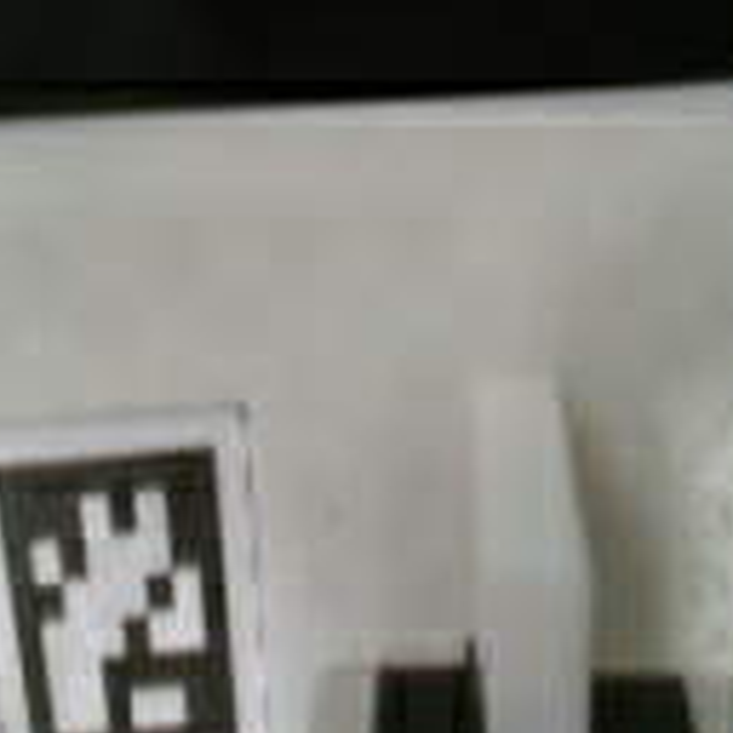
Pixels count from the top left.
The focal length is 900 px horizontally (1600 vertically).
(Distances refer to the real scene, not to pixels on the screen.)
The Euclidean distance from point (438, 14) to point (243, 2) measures 28 mm.
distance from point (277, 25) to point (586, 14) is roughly 46 mm
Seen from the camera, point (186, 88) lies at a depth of 136 mm.
